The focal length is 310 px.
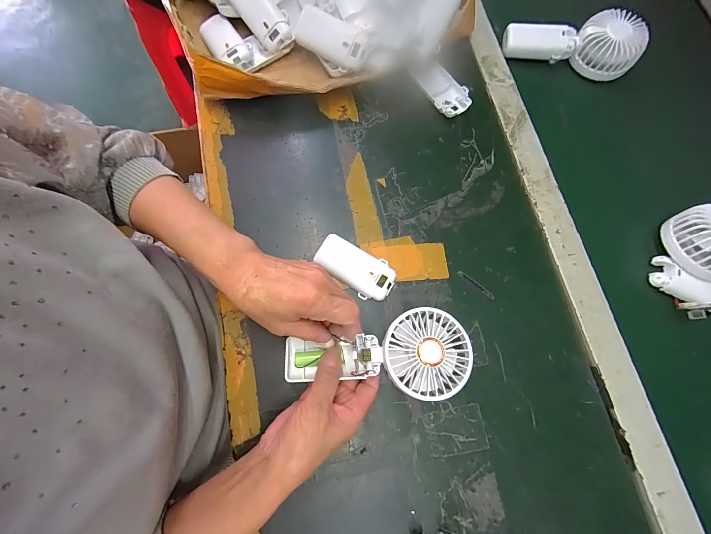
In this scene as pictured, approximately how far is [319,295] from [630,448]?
36.6cm

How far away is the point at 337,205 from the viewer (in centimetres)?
38.5

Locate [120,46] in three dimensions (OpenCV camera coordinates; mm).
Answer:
(-1019, -955, 1341)

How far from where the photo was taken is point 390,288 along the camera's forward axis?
357mm

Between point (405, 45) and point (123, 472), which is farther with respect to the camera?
point (405, 45)

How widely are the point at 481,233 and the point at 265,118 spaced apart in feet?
1.048

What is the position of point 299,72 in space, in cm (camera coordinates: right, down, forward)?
(-7.6, -26.3, 41.8)

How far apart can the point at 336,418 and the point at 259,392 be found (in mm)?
100

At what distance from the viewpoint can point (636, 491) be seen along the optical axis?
317mm

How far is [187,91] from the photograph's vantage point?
3.468 feet

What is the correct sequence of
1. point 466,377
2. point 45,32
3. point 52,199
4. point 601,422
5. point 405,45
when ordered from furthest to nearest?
point 45,32 → point 405,45 → point 601,422 → point 466,377 → point 52,199

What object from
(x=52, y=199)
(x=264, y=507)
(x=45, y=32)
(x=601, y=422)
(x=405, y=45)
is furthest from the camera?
(x=45, y=32)

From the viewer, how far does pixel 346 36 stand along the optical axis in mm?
378

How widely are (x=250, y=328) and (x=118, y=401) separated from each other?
13.9 centimetres

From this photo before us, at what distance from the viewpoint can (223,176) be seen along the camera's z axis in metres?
0.389

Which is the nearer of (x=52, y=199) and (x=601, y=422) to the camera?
(x=52, y=199)

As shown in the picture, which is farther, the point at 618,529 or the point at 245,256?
the point at 618,529

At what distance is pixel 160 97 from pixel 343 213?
1610 millimetres

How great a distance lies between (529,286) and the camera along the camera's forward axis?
1.212 feet

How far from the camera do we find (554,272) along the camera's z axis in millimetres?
371

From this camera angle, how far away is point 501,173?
1.328ft

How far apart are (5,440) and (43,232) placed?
0.122m

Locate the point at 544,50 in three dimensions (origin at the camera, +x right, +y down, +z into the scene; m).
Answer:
(0.268, -0.308, 0.440)
